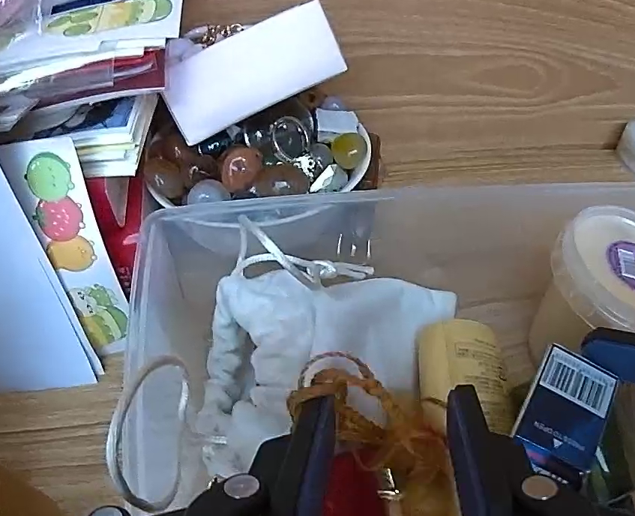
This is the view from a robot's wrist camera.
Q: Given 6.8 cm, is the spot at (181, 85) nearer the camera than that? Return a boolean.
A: False
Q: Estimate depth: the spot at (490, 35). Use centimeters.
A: Somewhere near 25 cm.
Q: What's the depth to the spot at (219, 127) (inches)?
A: It's 7 in away.
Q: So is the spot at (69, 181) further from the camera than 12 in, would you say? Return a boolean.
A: False
